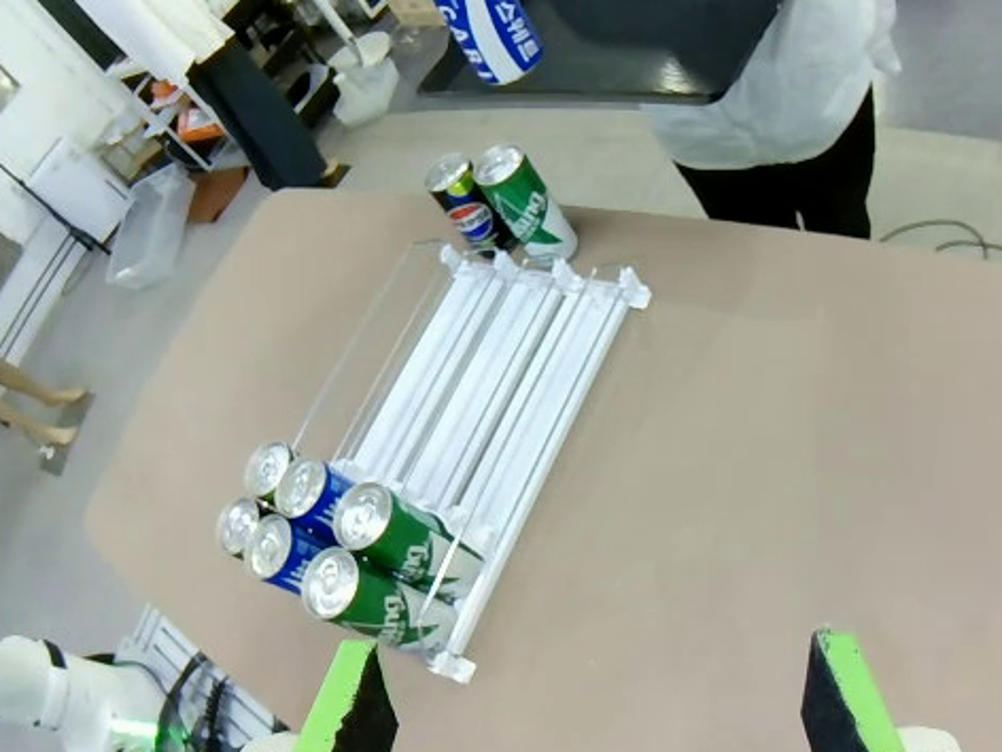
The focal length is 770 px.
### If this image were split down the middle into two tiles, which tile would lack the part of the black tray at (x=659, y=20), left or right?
left

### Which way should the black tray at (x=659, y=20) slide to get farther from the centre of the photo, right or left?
right

